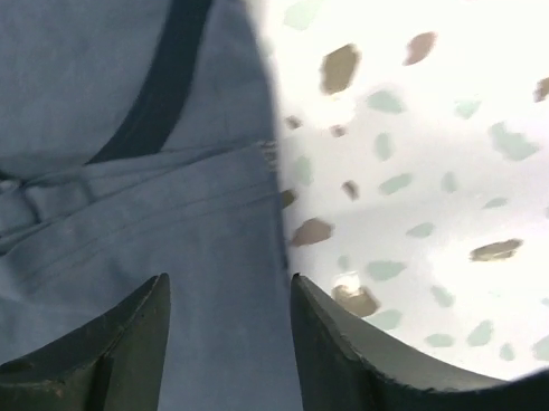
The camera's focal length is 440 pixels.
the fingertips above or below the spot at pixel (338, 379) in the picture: above
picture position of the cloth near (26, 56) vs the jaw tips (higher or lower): higher
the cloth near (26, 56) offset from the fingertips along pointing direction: 13.4 cm
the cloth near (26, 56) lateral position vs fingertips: left: 10.6 cm
